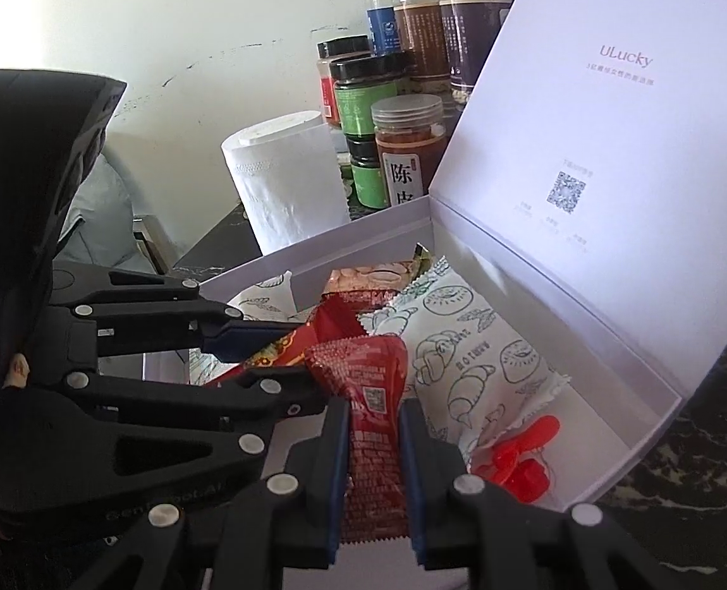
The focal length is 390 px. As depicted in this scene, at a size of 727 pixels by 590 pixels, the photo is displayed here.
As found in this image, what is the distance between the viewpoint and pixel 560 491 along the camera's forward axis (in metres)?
0.15

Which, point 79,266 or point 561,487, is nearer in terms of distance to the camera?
point 79,266

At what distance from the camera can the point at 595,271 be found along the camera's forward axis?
0.545 feet

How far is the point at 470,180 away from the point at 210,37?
19.18 inches

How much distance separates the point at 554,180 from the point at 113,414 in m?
0.22

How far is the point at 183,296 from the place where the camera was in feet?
0.51

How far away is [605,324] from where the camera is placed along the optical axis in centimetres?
16.0

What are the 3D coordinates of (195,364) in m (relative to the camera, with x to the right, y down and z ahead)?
(-0.096, 0.039, 0.204)

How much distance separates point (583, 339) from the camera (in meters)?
0.18

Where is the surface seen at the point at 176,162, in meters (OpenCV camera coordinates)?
(-0.358, -0.256, 0.654)

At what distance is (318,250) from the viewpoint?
0.884 feet

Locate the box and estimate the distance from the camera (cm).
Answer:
[597,352], 16.8 cm

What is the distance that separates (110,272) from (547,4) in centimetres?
30.0

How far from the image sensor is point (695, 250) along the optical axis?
0.395ft

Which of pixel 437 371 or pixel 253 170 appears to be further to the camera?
pixel 253 170

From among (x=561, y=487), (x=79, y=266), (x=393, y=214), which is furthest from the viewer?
(x=393, y=214)

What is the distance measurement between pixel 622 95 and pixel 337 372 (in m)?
0.19

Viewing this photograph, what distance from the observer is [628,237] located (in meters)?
0.15
